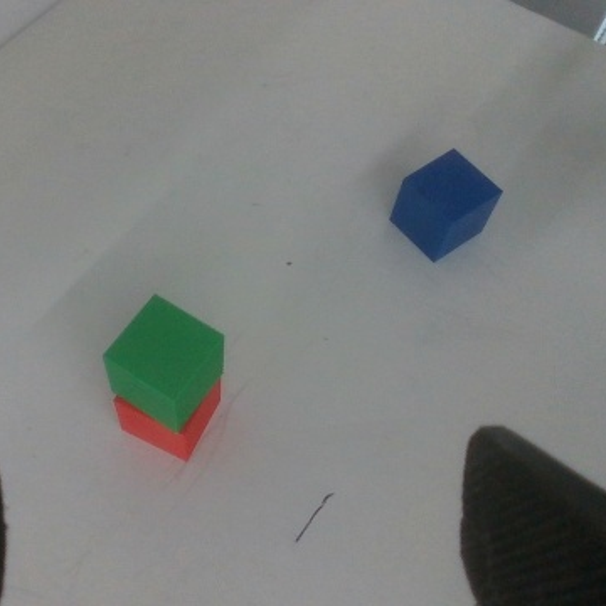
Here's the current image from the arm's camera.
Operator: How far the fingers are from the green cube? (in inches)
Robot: 12in
